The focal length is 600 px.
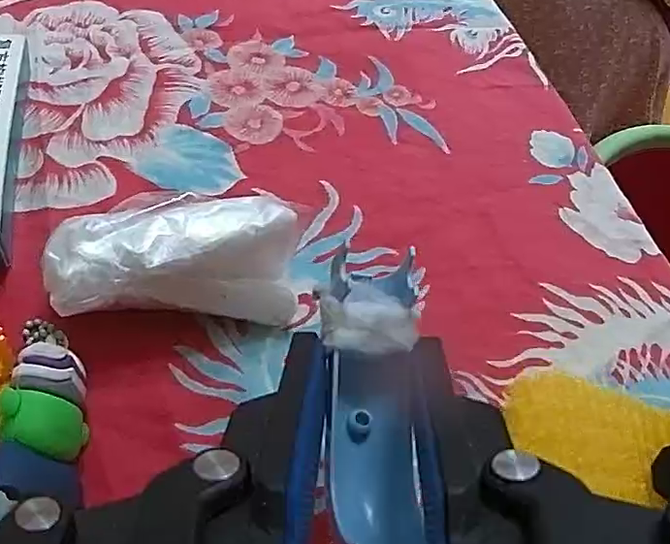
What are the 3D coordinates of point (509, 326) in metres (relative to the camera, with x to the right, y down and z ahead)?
(0.059, 0.019, 0.197)

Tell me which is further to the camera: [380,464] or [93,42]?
[93,42]

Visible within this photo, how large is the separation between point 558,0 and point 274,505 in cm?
67.9

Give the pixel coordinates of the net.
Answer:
(587, 422)

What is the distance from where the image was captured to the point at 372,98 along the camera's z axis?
0.238 meters

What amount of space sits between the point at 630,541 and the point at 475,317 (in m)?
0.129

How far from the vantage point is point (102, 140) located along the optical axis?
194 millimetres

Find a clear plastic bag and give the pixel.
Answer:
[175, 252]

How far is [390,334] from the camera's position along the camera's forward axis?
12.2 cm

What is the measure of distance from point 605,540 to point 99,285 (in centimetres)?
12.3

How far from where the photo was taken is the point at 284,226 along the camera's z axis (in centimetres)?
15.9

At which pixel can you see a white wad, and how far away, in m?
(368, 325), 0.122 m

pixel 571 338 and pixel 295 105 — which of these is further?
pixel 295 105

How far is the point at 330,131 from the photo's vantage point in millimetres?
222

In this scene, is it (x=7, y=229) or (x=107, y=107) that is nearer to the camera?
(x=7, y=229)

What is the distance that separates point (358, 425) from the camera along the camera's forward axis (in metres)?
0.113

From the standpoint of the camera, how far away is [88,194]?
183 millimetres

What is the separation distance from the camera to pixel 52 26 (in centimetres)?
21.6

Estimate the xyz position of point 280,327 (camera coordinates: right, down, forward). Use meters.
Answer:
(-0.016, 0.017, 0.177)
